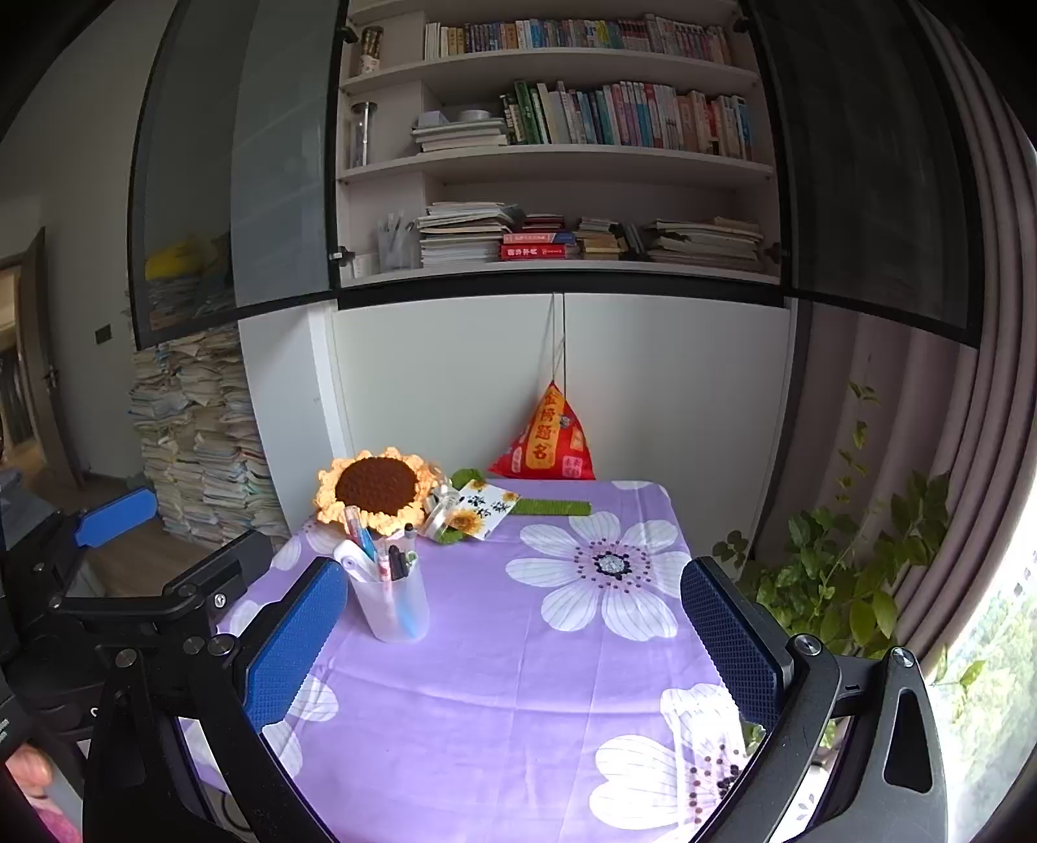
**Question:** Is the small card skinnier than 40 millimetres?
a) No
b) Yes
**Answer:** a

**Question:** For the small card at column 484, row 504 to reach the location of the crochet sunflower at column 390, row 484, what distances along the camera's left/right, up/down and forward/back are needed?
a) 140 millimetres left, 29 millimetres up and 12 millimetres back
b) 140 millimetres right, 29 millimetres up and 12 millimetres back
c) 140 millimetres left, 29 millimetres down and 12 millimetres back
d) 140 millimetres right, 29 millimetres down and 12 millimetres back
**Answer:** a

